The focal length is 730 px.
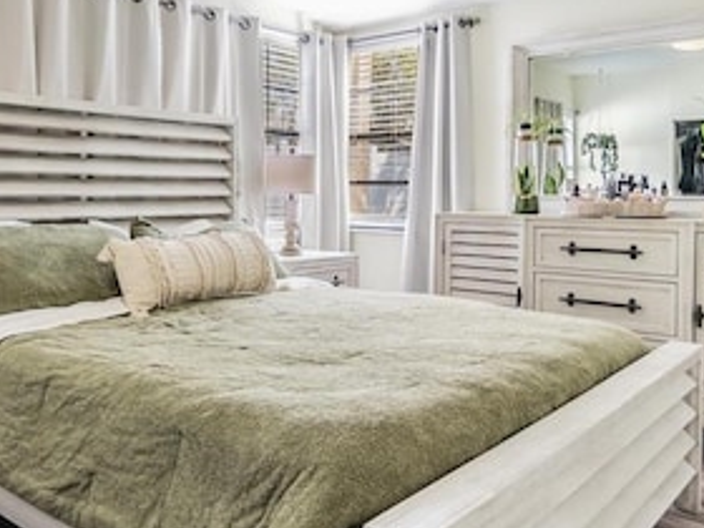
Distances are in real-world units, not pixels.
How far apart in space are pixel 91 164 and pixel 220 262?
1.04m

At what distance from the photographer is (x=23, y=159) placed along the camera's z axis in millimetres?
3166

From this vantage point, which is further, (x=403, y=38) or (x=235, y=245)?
(x=403, y=38)

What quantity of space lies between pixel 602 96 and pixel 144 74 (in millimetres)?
2534

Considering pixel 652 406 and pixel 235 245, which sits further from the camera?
pixel 235 245

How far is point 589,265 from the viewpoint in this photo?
3.95 metres

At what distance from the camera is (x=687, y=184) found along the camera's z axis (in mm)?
4190

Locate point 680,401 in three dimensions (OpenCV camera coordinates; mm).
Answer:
(1000, 430, 2616)

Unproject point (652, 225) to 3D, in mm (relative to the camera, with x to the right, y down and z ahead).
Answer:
(1340, -190, 3773)

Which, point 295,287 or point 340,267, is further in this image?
point 340,267

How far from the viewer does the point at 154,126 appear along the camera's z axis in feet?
12.5

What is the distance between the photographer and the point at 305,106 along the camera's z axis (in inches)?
196

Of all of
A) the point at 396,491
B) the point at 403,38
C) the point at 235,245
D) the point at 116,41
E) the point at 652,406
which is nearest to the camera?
the point at 396,491

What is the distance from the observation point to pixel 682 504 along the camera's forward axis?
296 cm

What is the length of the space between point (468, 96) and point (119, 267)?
9.16 ft

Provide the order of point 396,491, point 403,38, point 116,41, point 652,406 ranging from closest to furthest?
point 396,491 → point 652,406 → point 116,41 → point 403,38

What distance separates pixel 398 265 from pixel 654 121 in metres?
1.73

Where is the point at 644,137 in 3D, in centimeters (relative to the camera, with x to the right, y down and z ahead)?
(150, -69, 429)

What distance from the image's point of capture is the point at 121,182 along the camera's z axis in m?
3.64

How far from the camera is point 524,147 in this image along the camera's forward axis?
4.60 metres

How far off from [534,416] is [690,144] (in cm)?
278

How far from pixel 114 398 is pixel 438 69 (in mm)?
3572

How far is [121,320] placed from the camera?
96.0 inches
